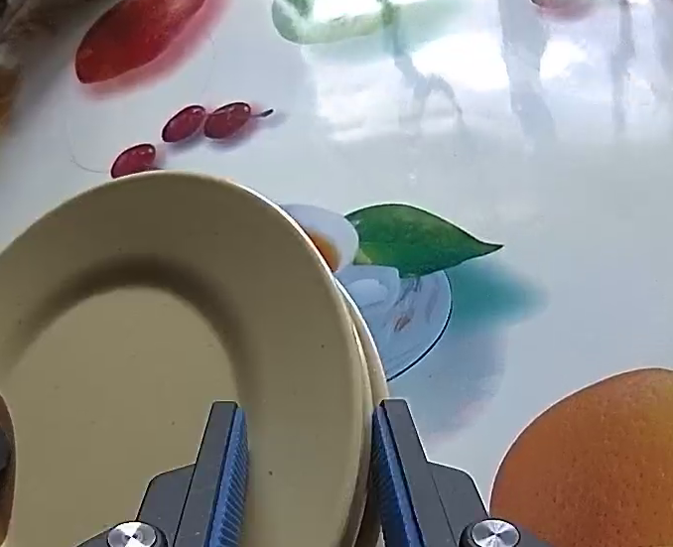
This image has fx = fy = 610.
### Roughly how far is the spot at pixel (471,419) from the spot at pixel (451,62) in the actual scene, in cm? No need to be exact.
approximately 12 centimeters

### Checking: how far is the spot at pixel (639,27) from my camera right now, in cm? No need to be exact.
approximately 18 centimeters

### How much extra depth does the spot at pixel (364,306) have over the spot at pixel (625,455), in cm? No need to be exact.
approximately 4 centimeters

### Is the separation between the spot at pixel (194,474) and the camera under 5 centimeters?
no

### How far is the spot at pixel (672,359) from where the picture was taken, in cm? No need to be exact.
approximately 13 centimeters

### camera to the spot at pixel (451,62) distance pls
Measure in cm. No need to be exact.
approximately 20 centimeters

